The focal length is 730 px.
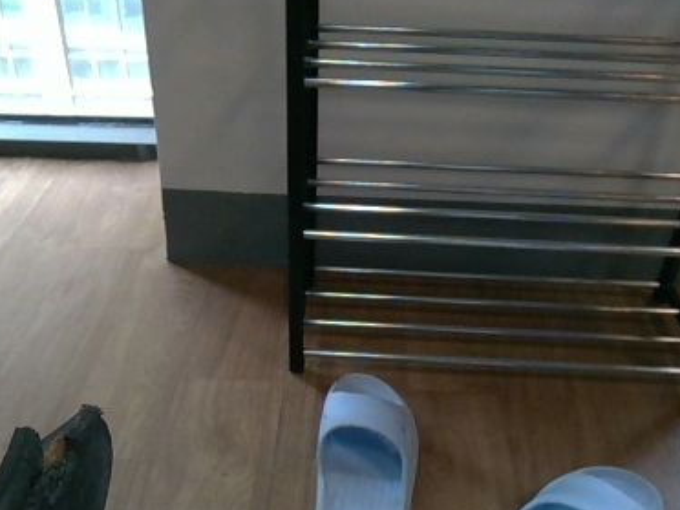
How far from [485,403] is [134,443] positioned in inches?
15.10

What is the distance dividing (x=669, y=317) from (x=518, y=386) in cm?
26.9

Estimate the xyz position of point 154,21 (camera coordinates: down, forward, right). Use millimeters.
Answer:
(-282, 885, -224)

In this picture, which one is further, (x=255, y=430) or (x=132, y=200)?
(x=132, y=200)

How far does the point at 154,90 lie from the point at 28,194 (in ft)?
1.380

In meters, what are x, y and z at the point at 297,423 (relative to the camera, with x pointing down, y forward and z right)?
(0.181, 0.778, -0.046)

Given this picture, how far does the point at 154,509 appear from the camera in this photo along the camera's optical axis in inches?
27.37

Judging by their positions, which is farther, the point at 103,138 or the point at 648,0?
the point at 103,138

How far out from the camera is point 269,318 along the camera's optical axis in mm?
928

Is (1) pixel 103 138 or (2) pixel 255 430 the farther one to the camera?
(1) pixel 103 138

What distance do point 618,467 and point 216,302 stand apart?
52.1 cm

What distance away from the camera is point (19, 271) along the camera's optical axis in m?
1.023

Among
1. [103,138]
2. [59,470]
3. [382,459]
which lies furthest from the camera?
[103,138]

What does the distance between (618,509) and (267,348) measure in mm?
428

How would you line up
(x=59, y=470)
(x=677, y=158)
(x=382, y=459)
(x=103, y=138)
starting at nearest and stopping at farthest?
(x=59, y=470), (x=382, y=459), (x=677, y=158), (x=103, y=138)

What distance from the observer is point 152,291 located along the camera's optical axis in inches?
38.71

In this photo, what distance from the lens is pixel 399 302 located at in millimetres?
983

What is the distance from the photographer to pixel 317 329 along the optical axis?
93.0 cm

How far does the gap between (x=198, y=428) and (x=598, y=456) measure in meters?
0.421

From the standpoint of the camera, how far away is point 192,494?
2.315 ft

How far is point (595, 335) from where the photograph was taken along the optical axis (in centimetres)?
88.4

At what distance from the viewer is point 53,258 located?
105.3 cm

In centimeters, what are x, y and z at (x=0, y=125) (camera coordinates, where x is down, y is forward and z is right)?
(-25.4, 142.8, -66.5)
